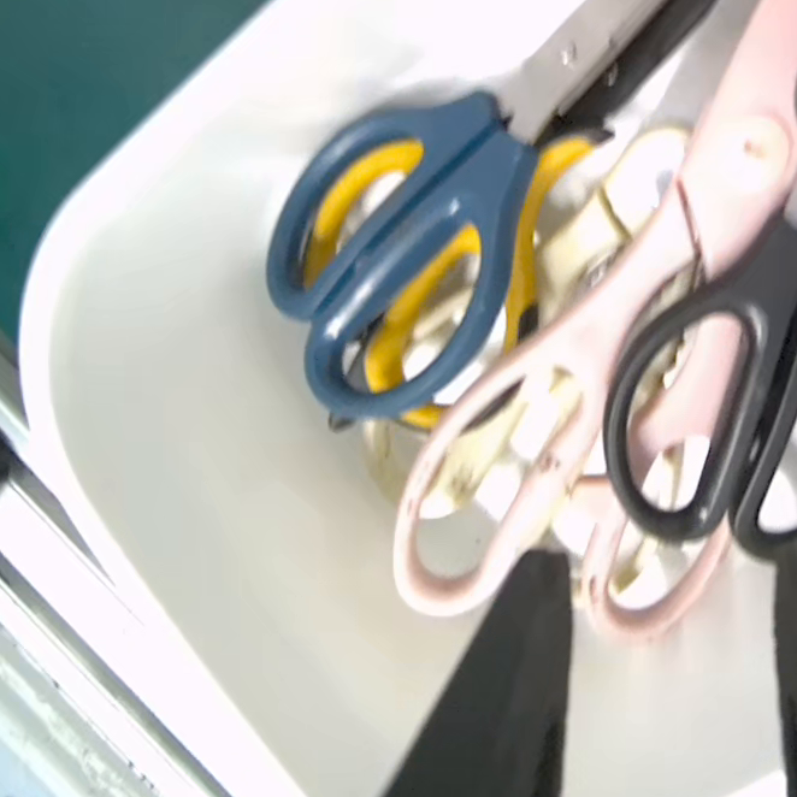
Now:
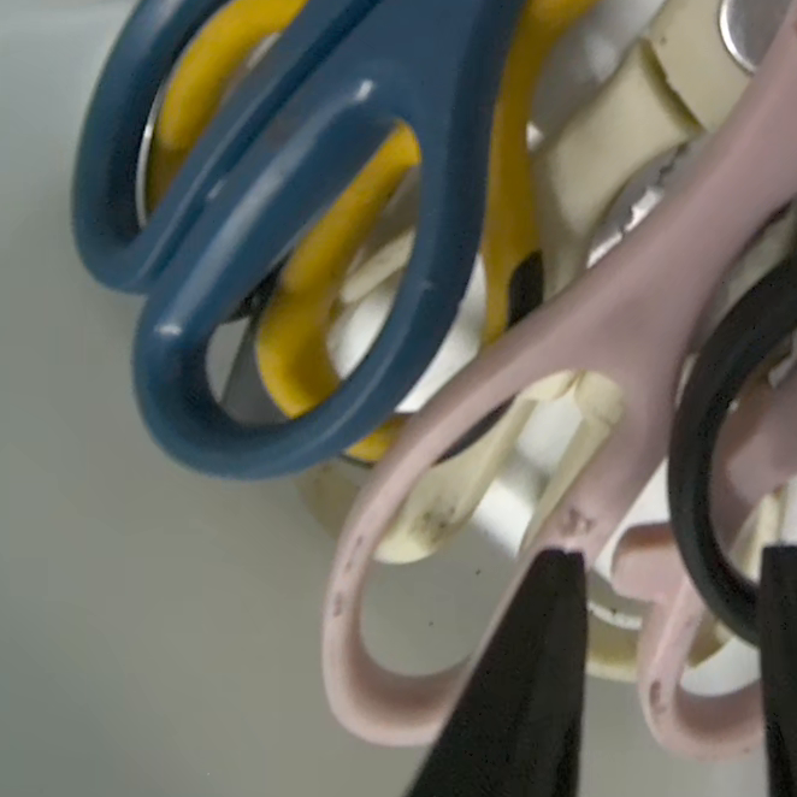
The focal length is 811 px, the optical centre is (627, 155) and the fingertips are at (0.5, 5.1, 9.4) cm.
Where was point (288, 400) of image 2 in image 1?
[379, 386]
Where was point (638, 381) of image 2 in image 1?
[590, 375]
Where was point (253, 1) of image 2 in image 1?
[380, 157]
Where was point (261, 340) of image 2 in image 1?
[368, 354]
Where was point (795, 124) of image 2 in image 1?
[676, 232]
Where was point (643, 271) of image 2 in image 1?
[595, 309]
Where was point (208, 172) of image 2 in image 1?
[359, 250]
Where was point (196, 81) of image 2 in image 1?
[339, 200]
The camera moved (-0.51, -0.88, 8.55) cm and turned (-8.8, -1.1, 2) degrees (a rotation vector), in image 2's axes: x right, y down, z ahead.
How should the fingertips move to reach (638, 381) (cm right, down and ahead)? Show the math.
Match in image 1: (590, 375)
Lens distortion: small, but non-square pixels can throw off triangulation
Depth by eye ≈ 9.1 cm
Right of the camera = (x − centre x) × depth / focal length = (638 − 627) × 9.1 / 811 = 0.1 cm
Down from the camera = (y − centre y) × depth / focal length = (381 − 155) × 9.1 / 811 = 2.5 cm
From the fingertips = (right, down, depth) − fingertips = (0.1, 2.5, 9.1) − (0.5, 5.1, 9.4) = (-0.4, -2.6, -0.3) cm
Would the fingertips close on that exact spot? no
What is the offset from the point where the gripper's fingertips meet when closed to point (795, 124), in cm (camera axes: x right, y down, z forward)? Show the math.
Match in image 1: (676, 232)
Lens distortion: small
With the camera's turn undone = (676, 232) rotated by (8.8, 1.1, -2) degrees = (692, 105)
Parallax in x = 692 − 795 = -103 px
Pixels from centre = 692 − 627 = 65 px
Depth = (focal length × move right − pixels from centre × move ahead) / parallax = (811 × (-0.51) − 65 × 8.55) / (-103) = (-413.61 − 555.75) / (-103) = -969.36 / (-103) = 9.4 cm
Right of the camera = (x − centre x) × depth / focal length = (795 − 627) × 9.4 / 811 = 1.9 cm
Down from the camera = (y − centre y) × depth / focal length = (124 − 155) × 9.4 / 811 = -0.4 cm
From the fingertips = (right, down, depth) − fingertips = (1.9, -0.4, 9.4) − (0.5, 5.1, 9.4) = (1.4, -5.5, 0.0) cm
Would the fingertips close on that exact spot? no
